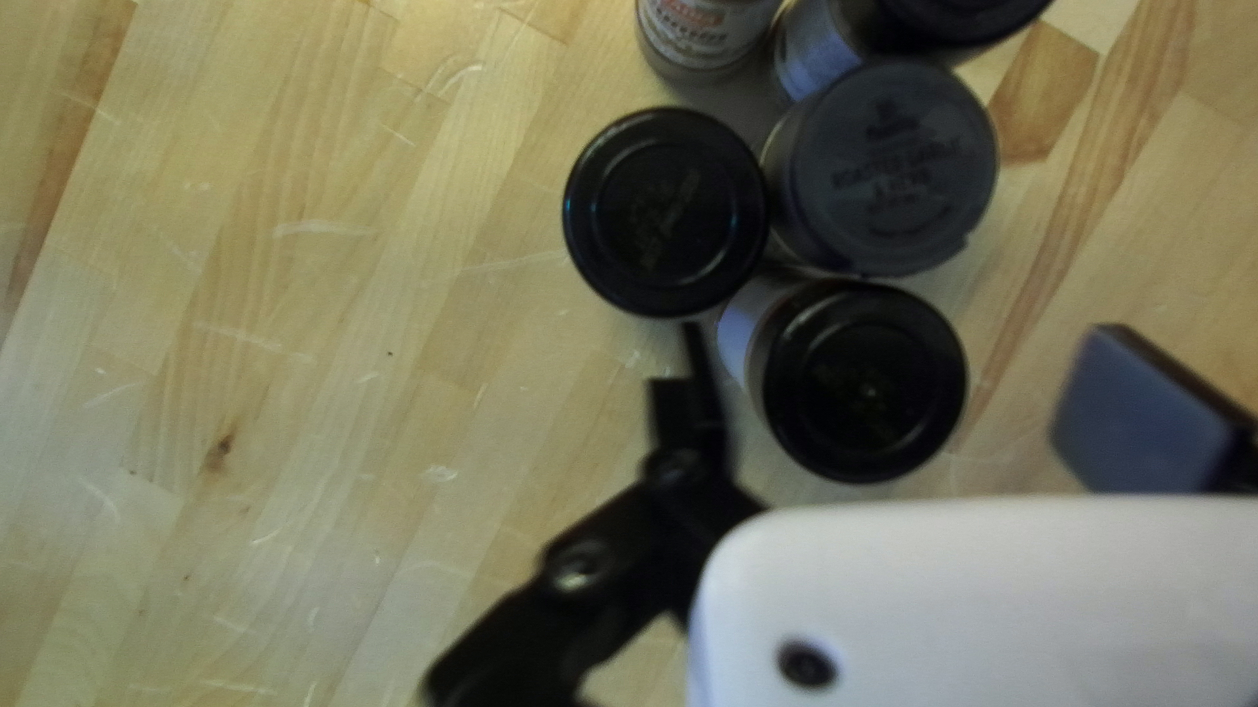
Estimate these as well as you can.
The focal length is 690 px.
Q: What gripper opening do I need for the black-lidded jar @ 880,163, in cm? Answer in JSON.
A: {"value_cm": 4.5}
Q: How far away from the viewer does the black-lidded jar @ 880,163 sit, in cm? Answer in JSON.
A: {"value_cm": 13.7}
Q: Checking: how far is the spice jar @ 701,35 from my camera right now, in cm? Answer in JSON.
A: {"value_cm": 18.9}
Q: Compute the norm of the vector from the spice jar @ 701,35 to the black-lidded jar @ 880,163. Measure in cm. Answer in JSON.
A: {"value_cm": 7.7}
